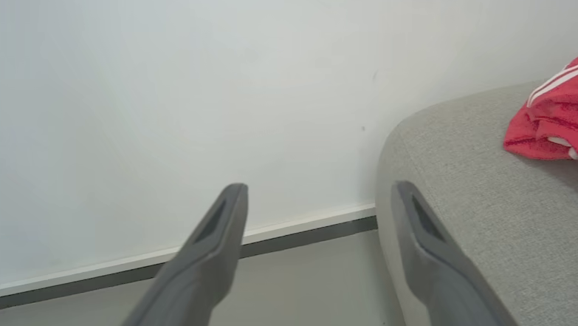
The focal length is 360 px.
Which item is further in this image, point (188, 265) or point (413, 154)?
point (413, 154)

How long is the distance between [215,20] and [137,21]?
0.11 metres

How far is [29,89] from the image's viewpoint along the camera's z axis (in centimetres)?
58.6

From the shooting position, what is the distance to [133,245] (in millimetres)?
768

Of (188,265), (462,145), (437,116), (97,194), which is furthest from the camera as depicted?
(97,194)

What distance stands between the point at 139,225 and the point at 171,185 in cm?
11.7

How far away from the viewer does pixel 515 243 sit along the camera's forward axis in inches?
11.03

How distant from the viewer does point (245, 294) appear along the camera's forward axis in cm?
71.5

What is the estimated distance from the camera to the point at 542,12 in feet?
1.70

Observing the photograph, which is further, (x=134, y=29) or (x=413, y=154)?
(x=134, y=29)

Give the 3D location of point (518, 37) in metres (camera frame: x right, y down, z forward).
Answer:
(0.370, -0.203, 0.542)

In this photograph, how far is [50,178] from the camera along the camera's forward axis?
2.210 ft

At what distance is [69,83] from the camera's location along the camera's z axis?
581 millimetres

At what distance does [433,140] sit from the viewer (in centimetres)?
42.7

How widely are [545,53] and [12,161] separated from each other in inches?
35.96

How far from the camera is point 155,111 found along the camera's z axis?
609 mm

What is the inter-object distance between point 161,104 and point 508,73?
1.887ft

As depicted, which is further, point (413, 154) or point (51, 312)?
point (51, 312)

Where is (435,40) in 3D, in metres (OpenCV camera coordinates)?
(0.230, -0.193, 0.546)

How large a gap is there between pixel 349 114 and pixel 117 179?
424 mm

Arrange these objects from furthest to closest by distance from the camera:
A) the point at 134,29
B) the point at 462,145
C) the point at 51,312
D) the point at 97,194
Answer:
the point at 51,312, the point at 97,194, the point at 134,29, the point at 462,145

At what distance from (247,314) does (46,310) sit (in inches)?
18.26

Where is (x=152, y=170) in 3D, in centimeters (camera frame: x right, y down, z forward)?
(-23.7, 1.3, 67.0)
